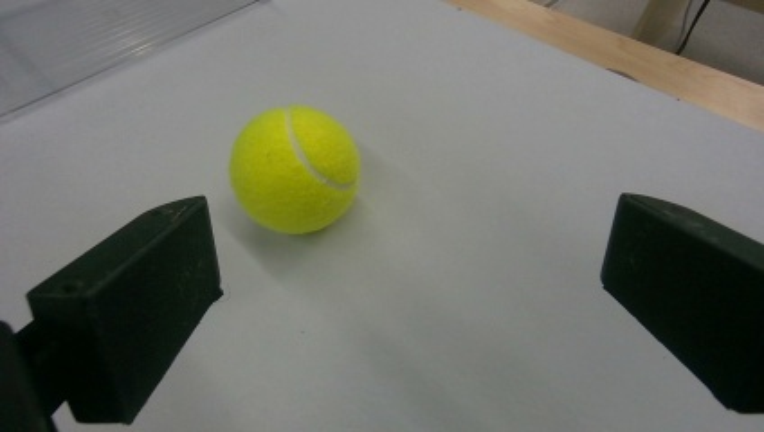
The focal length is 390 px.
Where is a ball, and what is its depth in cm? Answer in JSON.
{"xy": [296, 168], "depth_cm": 17.9}
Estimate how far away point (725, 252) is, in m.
0.063
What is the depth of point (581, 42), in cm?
38.0
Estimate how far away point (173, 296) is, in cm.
7.3
